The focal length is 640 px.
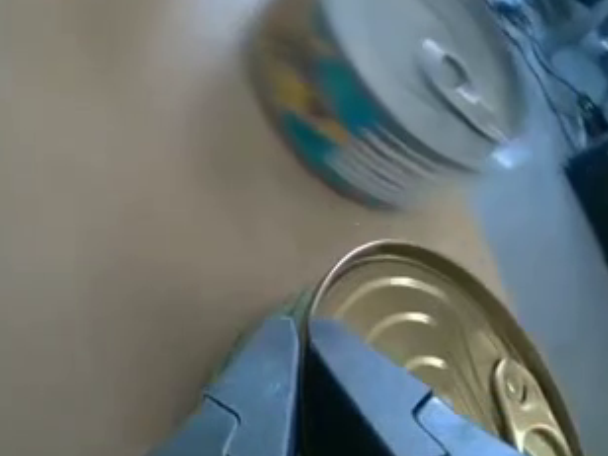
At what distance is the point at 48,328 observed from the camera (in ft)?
0.878

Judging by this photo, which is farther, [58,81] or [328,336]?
[58,81]

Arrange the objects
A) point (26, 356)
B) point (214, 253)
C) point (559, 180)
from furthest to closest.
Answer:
point (559, 180) > point (214, 253) > point (26, 356)

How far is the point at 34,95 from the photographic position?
0.307 metres

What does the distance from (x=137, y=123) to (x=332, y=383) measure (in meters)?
0.285

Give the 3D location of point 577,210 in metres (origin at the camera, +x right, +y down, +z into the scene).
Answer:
(1.063, -0.068, 2.617)

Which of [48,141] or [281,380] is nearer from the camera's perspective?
[281,380]

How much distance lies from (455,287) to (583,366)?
7.499 ft

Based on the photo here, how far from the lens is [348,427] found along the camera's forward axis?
75 millimetres

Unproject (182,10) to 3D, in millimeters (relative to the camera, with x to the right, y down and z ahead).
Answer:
(-76, -135, 396)

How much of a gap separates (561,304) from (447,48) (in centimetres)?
225.6

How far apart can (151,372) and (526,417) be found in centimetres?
19.0

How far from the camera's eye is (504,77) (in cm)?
21.6

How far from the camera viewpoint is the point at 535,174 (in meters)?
2.528

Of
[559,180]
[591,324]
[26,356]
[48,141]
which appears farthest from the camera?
[559,180]

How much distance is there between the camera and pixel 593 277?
2.487 meters

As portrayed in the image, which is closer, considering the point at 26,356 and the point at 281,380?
the point at 281,380

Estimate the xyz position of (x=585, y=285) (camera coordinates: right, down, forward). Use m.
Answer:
(1.016, 0.210, 2.428)

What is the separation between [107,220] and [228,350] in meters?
0.089

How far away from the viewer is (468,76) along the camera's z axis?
7.91 inches

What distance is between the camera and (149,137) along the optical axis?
34.1 cm

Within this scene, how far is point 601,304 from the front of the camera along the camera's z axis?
244.8cm

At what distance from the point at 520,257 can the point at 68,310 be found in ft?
6.961
